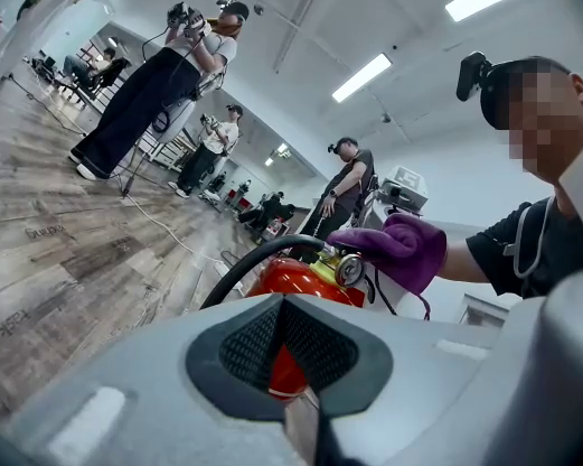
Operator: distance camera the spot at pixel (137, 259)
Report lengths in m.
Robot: 0.52
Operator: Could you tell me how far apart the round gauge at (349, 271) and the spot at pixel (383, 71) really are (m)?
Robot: 2.71
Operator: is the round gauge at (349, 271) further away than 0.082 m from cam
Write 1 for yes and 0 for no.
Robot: 1
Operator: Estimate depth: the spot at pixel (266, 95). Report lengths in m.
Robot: 3.04
